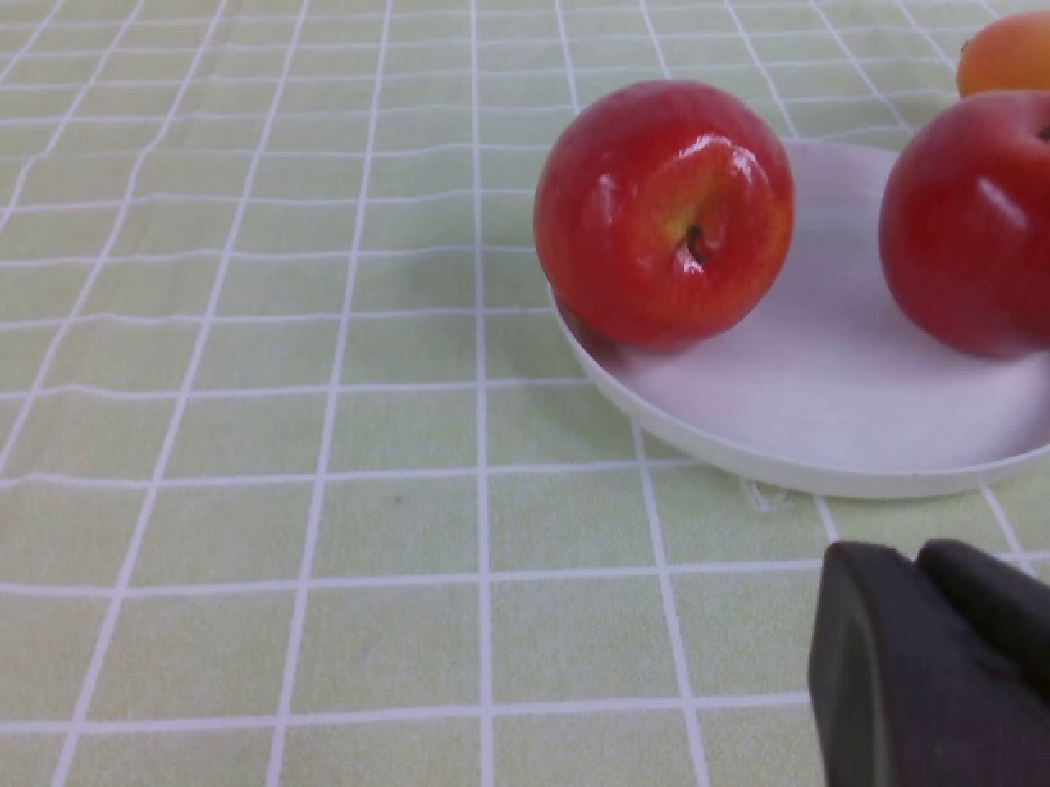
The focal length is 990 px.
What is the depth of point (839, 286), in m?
0.357
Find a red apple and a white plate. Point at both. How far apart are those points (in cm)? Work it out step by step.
Red apple: at (665, 205), depth ≈ 28.1 cm
White plate: at (826, 397), depth ≈ 31.3 cm
Difference across the image ≈ 7.7 cm
Depth difference = 31.3 − 28.1 = 3.2 cm
Straight-line distance = √(difference across the image² + depth difference²) = √(7.7² + 3.2²) = 8.3 cm
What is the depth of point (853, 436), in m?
0.301
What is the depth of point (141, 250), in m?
0.383
